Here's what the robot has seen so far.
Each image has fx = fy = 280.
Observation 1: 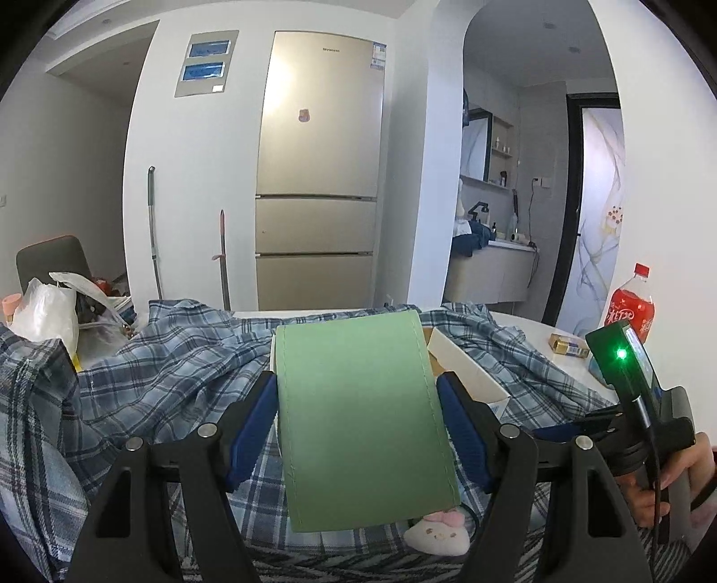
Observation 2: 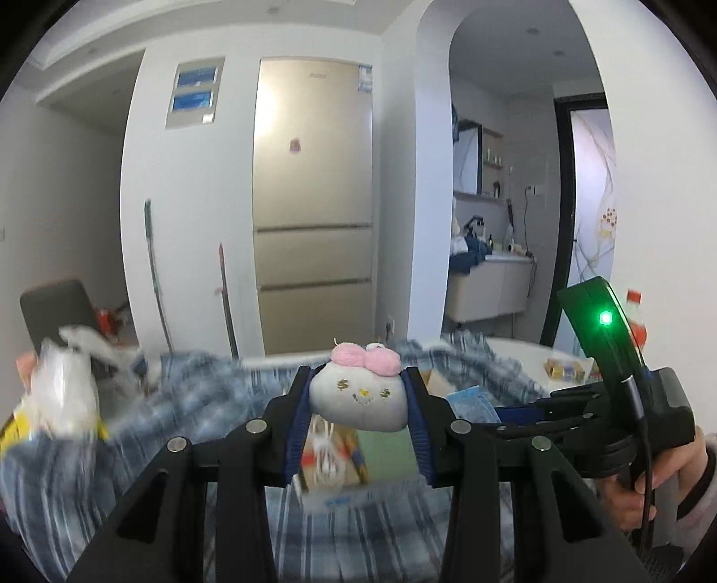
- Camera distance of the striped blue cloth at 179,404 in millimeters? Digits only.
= 333
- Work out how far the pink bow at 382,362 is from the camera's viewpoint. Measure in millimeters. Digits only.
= 116
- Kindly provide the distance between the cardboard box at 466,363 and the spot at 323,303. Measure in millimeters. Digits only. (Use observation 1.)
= 969
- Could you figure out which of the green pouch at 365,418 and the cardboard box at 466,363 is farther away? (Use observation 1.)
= cardboard box
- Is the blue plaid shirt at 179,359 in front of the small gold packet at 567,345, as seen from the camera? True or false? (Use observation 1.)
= true
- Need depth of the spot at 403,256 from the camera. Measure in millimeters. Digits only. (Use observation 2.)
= 1518
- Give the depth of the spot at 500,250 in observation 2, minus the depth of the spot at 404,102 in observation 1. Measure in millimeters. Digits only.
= 673
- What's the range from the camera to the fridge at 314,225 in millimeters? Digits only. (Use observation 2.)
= 1125
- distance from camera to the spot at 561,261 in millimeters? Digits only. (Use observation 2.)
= 1645
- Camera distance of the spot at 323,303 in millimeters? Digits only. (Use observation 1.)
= 1253
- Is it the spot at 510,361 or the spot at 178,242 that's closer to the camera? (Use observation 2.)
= spot at 510,361
